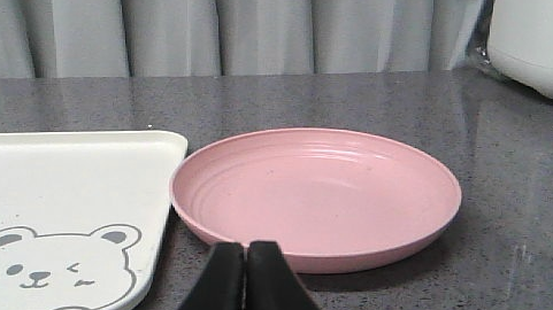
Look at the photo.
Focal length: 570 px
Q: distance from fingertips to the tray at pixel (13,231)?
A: 30.9 centimeters
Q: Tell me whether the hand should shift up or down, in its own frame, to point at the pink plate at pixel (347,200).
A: down
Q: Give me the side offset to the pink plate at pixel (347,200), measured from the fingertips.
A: right 7.6 centimeters
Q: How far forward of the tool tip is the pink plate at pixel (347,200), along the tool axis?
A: 26.7 centimeters
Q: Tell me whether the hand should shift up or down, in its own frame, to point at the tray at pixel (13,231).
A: down
